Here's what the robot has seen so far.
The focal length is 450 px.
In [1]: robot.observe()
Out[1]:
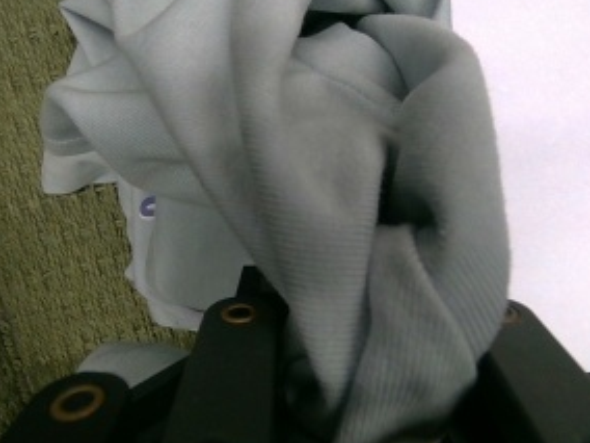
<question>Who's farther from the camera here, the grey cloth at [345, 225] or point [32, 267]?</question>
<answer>It's point [32, 267].</answer>
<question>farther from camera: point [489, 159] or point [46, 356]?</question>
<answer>Point [46, 356], by depth.</answer>
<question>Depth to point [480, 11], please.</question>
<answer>Point [480, 11] sits about 0.286 m away.</answer>
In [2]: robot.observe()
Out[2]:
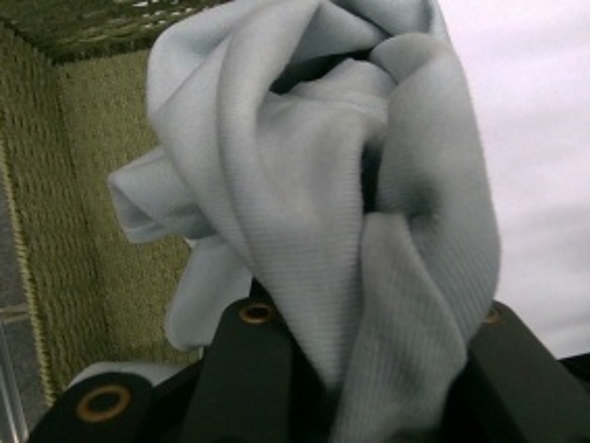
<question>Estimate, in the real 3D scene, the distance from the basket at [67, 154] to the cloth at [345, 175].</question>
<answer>That's roughly 0.415 m.</answer>
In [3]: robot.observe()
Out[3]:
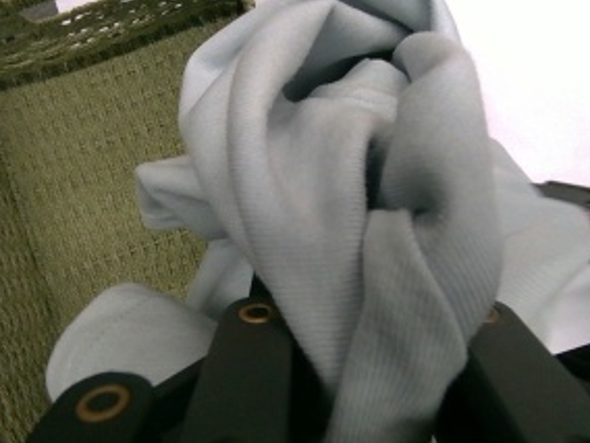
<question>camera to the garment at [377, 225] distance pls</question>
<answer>About 0.072 m from the camera.</answer>
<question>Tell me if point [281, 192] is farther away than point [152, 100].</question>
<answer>nope</answer>
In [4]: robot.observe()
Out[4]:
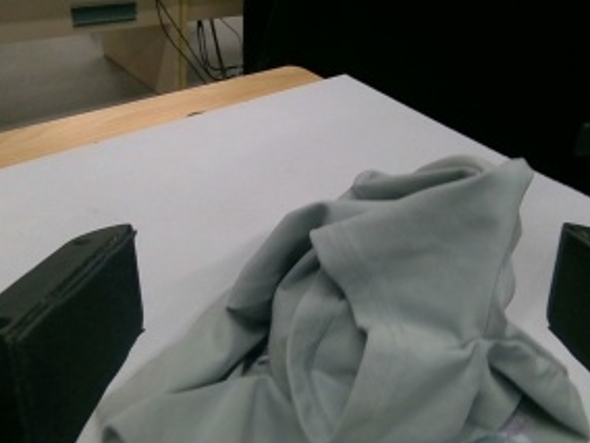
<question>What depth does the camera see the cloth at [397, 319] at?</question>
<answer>Approximately 0.206 m.</answer>
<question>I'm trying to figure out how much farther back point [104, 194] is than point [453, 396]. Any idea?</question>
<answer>Around 0.198 m deeper.</answer>
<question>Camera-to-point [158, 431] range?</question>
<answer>Depth: 0.213 m.</answer>
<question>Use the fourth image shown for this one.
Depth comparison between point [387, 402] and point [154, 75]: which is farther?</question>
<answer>That's point [154, 75].</answer>
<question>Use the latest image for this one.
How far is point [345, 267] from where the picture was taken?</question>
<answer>Its depth is about 0.215 m.</answer>
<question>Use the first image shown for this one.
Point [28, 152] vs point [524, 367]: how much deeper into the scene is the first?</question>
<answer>Point [28, 152] is farther by 0.215 m.</answer>
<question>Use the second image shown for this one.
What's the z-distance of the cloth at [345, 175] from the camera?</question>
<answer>The camera is 0.075 m from the cloth at [345, 175].</answer>
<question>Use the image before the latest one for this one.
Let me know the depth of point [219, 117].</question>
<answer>Depth: 0.086 m.</answer>
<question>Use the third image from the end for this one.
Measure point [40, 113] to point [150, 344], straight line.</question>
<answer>approx 0.231 m</answer>
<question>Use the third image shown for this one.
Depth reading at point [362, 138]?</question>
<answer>That's 0.078 m.</answer>
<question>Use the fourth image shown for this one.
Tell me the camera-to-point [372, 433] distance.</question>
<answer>It's about 0.187 m away.</answer>
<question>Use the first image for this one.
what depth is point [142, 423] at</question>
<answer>Maybe 0.067 m.</answer>
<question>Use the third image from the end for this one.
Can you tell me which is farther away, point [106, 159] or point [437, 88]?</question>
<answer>It would be point [106, 159].</answer>
